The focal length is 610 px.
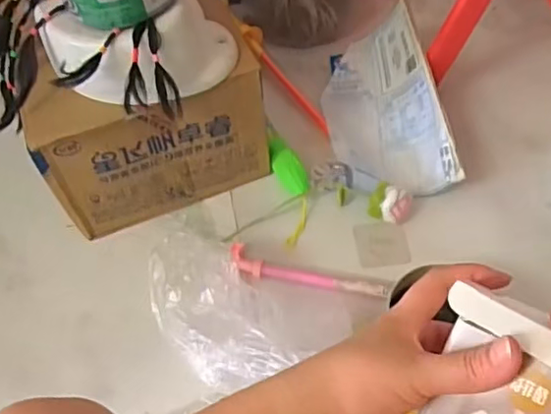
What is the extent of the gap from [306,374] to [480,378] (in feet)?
0.250

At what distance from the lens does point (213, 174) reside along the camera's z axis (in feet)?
2.866

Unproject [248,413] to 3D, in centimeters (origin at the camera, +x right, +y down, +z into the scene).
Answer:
(-1.2, 9.2, 27.0)

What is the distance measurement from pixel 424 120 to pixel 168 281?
0.443 meters

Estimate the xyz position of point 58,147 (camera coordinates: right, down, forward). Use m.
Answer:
(-0.262, -0.071, 0.734)

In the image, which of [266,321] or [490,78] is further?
[490,78]

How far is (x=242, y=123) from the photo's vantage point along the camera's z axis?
81.3cm

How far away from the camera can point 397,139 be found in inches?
37.02

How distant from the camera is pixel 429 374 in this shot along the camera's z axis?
27.4 centimetres

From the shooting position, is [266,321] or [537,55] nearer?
[266,321]

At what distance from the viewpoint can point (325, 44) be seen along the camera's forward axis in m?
1.079

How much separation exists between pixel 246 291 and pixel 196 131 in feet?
0.718

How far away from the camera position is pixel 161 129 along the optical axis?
0.774 metres

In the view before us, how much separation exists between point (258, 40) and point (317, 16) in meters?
0.109

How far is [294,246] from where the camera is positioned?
0.845 meters

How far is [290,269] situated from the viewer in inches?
32.40

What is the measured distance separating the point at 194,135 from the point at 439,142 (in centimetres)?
34.4

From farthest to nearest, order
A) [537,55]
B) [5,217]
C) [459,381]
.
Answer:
[537,55], [5,217], [459,381]

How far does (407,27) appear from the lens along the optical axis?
0.949 metres

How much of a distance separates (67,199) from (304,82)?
0.435m

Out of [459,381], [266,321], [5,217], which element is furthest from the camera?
[5,217]

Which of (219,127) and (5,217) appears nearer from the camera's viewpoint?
(219,127)

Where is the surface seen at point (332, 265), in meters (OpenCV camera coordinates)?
(0.076, 0.078, 0.827)
